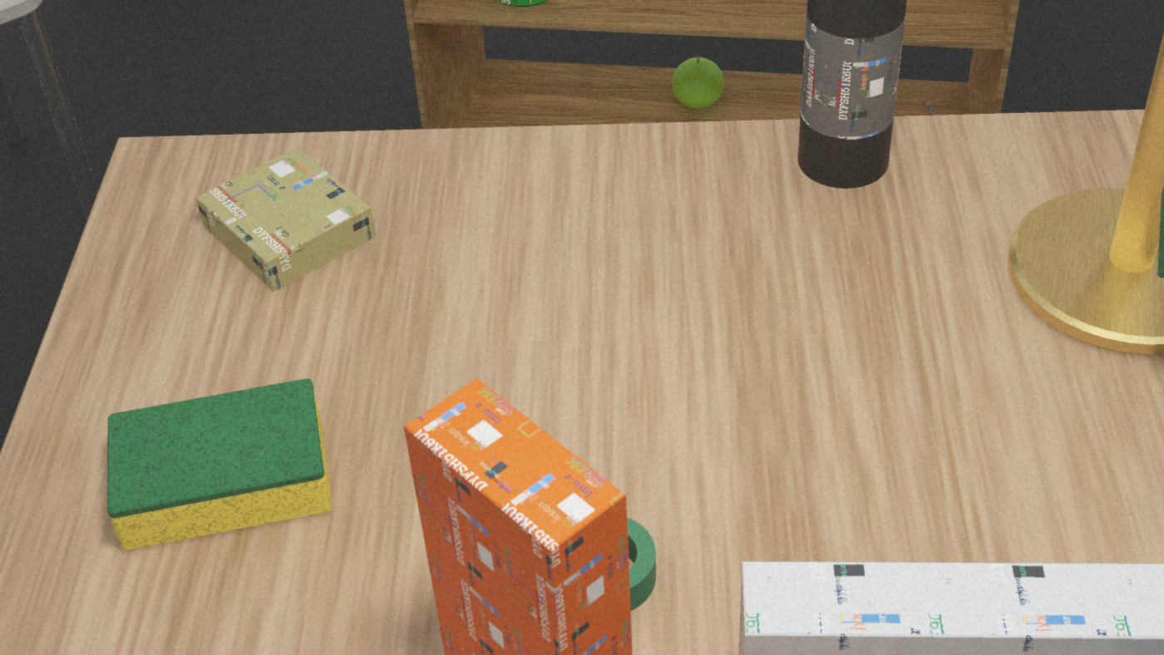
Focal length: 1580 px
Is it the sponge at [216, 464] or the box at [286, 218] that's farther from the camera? the box
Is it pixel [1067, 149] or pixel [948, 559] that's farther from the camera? pixel [1067, 149]
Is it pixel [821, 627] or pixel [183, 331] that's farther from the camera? pixel [183, 331]
